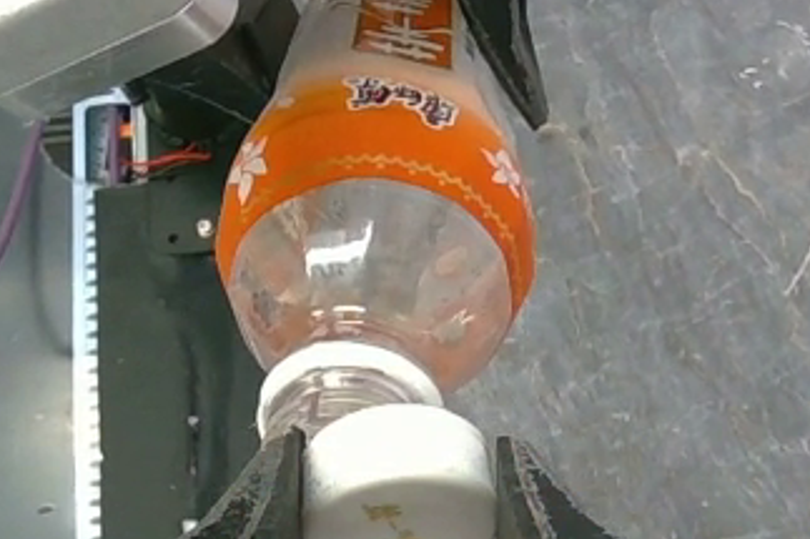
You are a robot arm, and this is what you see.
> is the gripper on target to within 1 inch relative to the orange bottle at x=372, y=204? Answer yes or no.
Yes.
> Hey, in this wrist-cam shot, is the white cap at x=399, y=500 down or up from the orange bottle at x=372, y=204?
Down.
